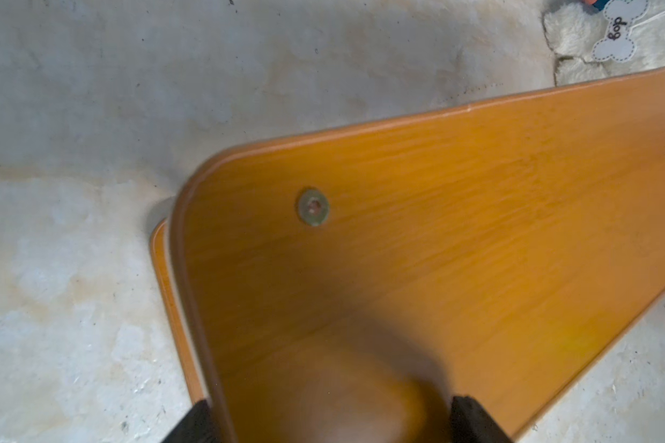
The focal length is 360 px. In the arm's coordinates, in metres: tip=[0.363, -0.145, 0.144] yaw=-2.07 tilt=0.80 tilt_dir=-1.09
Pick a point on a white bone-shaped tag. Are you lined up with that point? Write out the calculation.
White bone-shaped tag: pixel (617, 48)
Spot straight below the gripper: (341, 415)
Offset right in the picture ≈ 0.345 m
Offset up in the picture ≈ 0.240 m
Picture right, in the arm's axes = (cos(yaw), sin(yaw)) = (cos(-2.07), sin(-2.07)) = (-0.479, -0.878)
Picture up, in the arm's axes = (-sin(yaw), cos(yaw)) = (0.878, -0.479)
Move = offset right × picture right + offset up × picture up = 0.345 × (-0.479, -0.878) + 0.240 × (0.878, -0.479) = (0.045, -0.418) m
Target = tip + move = (0.363, -0.145) + (0.045, -0.418) = (0.408, -0.563) m
Length of the move = √(0.045² + (-0.418)²) = 0.420 m
Lined up (within 0.02 m)? 0.420 ≥ 0.02, so no
